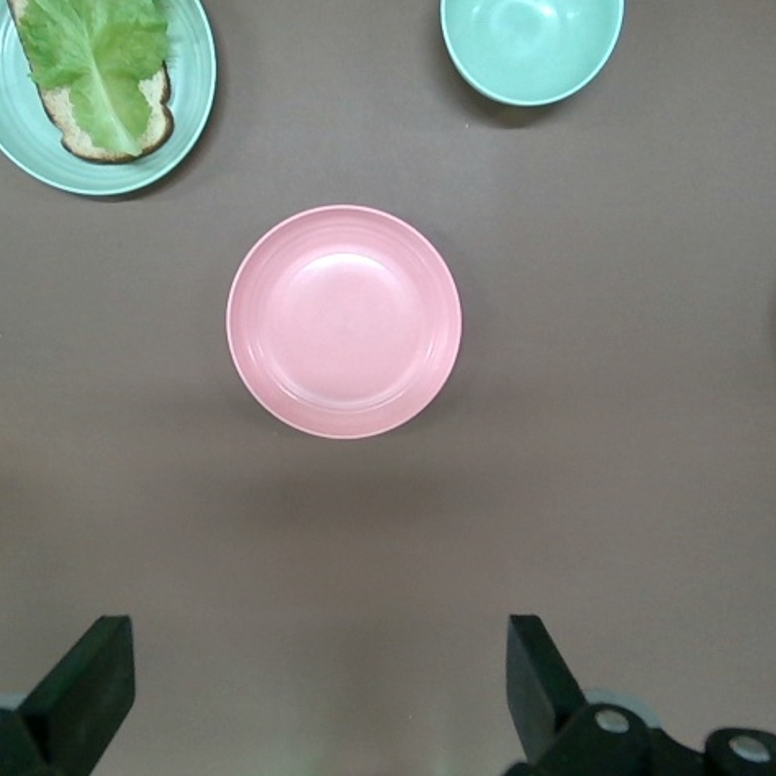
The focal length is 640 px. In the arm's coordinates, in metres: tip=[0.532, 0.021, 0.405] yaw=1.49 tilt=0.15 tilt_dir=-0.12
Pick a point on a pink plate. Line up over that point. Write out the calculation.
Pink plate: pixel (342, 321)
Spot straight below the gripper: (352, 352)
Offset right in the image: about -0.007 m
Offset up in the image: about 0.028 m
Image right, in the arm's axes = (cos(yaw), sin(yaw)) = (cos(1.49), sin(1.49)) = (0.081, 0.997)
Image up, in the arm's axes = (-sin(yaw), cos(yaw)) = (-0.997, 0.081)
Move = offset right * image right + offset up * image up = -0.007 * (0.081, 0.997) + 0.028 * (-0.997, 0.081) = (-0.028, -0.005) m
Target = tip + move = (0.532, 0.021) + (-0.028, -0.005) = (0.504, 0.016) m
Distance to move = sqrt((-0.028)^2 + (-0.005)^2) = 0.028 m
Lined up already (within 0.02 m)? 0.028 >= 0.02, so no
